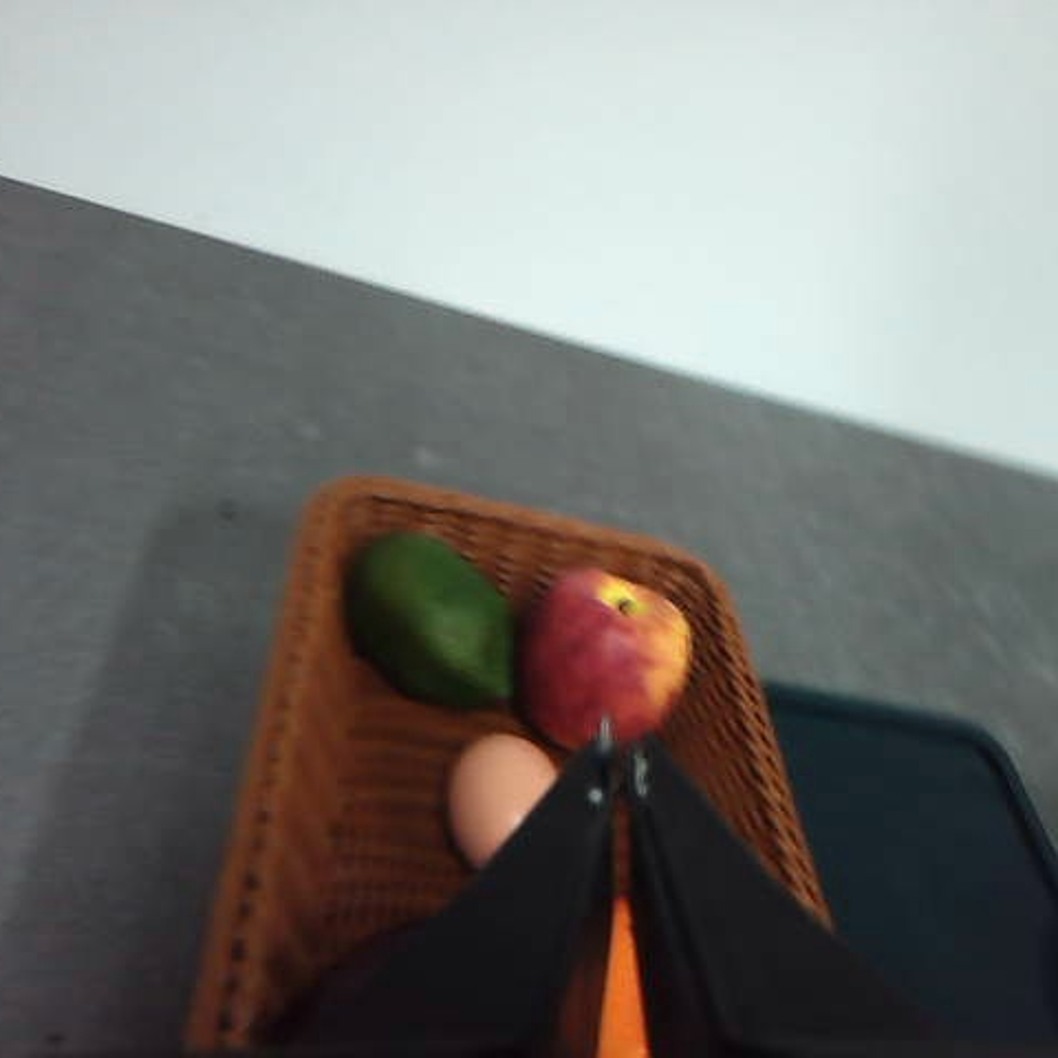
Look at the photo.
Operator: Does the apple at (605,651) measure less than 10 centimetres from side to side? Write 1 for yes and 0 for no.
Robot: 1
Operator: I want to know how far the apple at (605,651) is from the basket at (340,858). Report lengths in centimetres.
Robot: Roughly 12.0 centimetres.
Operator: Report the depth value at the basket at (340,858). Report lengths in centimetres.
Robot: Roughly 35.2 centimetres from the viewpoint.
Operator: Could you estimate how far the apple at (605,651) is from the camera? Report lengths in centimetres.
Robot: 39.1 centimetres.
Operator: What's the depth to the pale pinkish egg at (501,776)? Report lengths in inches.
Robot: I'd say 14.1 inches.
